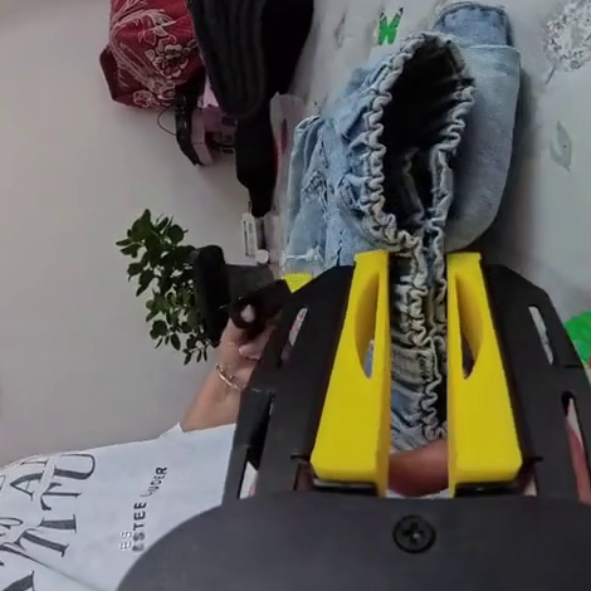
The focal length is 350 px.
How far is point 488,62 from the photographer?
11.3 cm

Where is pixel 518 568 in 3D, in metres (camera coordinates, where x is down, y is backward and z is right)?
(0.041, -0.036, 0.028)

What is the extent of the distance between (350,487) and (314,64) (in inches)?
22.50

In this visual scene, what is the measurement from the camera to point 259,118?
943 mm

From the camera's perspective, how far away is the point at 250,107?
65.8 centimetres

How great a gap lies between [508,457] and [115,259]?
4.963ft

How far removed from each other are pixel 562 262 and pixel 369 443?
0.411 feet

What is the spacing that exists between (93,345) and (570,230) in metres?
1.586

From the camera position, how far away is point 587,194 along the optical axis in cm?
10.3

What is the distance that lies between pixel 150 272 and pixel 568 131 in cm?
105.0

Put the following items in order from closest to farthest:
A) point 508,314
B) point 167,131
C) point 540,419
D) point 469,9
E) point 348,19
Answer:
point 540,419 < point 508,314 < point 469,9 < point 348,19 < point 167,131

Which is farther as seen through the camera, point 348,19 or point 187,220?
point 187,220

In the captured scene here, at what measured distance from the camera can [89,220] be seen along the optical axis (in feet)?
4.339

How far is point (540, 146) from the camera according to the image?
4.84 inches

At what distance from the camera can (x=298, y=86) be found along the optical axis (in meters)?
0.588

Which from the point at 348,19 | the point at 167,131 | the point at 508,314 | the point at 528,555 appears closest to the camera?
the point at 528,555

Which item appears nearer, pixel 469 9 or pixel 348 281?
pixel 348 281

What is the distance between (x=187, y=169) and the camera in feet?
4.389

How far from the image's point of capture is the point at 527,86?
12.1 centimetres

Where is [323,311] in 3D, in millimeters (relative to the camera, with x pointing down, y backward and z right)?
(4, -97, 8)

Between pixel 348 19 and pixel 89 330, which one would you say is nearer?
pixel 348 19

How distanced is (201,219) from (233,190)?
0.166m

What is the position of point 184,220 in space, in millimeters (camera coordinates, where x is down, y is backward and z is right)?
(-282, -1379, -449)
